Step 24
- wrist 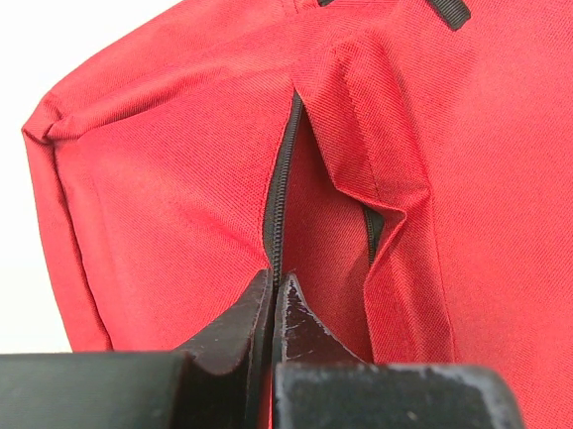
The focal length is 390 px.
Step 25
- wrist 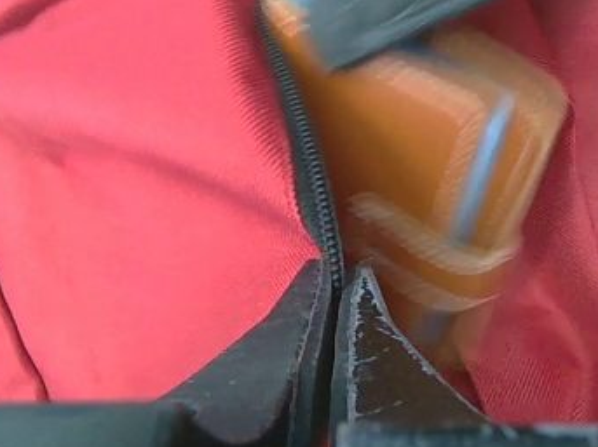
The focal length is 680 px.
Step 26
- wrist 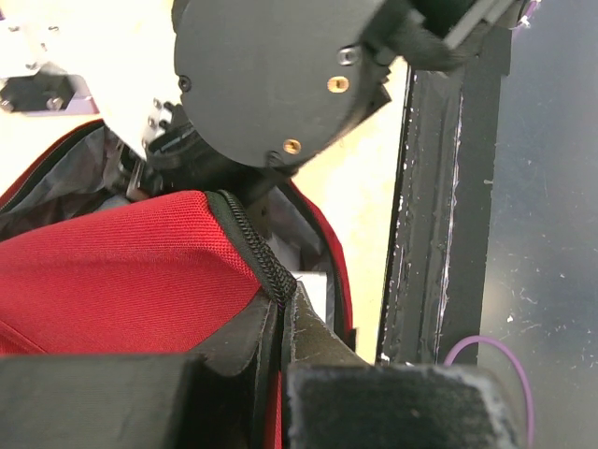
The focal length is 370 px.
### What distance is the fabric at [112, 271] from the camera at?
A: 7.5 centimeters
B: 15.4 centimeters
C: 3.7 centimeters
B

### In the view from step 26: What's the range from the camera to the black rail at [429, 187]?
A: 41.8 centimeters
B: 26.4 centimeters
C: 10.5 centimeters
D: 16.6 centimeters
A

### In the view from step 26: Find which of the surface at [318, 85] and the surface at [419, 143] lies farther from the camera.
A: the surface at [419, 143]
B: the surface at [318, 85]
A

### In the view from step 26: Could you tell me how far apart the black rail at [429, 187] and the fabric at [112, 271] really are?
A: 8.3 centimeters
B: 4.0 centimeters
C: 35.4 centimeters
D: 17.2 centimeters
C

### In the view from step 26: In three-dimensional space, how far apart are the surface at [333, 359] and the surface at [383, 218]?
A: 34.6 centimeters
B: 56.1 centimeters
A

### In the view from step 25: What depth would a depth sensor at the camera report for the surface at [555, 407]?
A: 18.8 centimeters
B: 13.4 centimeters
A

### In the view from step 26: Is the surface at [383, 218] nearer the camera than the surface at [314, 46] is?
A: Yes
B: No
B

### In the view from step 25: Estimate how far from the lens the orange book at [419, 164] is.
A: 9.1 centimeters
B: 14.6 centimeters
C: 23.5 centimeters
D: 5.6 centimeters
B

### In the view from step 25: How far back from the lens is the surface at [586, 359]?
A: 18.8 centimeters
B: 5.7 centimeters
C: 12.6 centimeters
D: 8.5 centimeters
A

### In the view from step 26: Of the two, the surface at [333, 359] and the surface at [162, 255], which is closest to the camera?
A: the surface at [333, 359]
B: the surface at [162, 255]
A

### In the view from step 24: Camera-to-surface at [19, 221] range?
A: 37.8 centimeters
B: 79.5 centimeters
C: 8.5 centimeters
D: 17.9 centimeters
A

